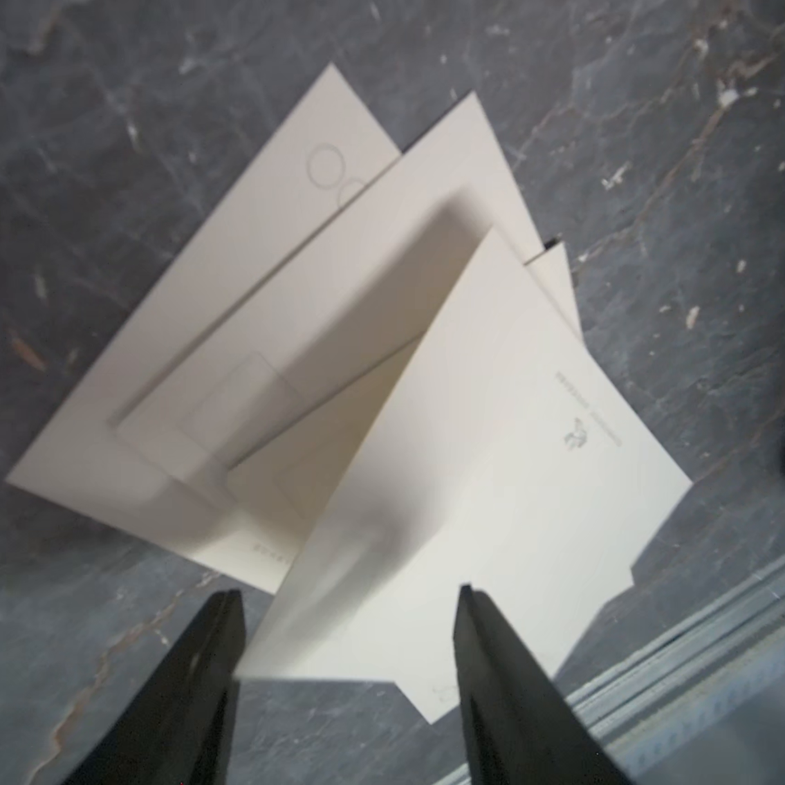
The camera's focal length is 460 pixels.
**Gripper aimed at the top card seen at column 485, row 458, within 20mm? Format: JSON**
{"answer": false}

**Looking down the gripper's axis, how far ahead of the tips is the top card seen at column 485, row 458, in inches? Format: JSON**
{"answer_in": 1.2}

